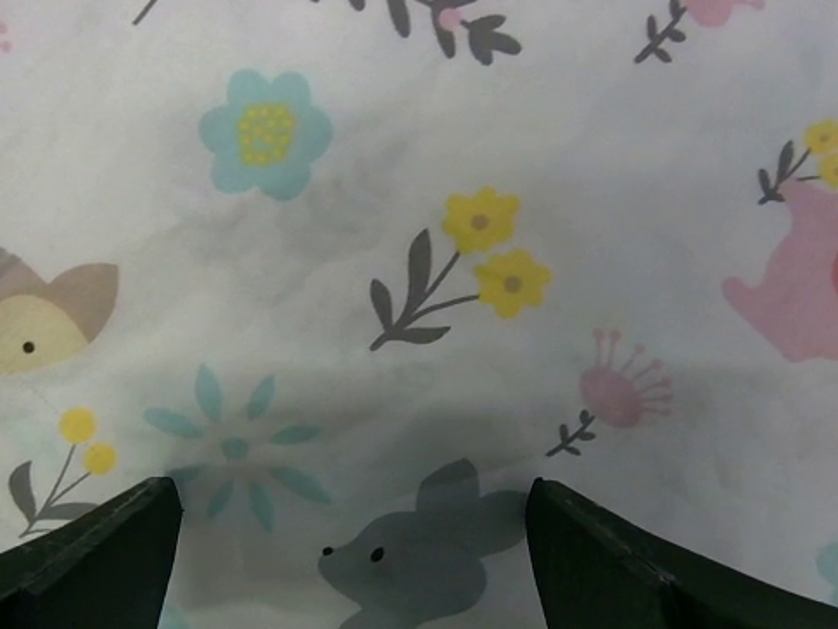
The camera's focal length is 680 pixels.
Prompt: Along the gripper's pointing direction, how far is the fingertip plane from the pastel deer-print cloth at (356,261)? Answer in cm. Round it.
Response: 3 centimetres

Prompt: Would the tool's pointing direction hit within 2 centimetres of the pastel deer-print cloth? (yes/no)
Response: no

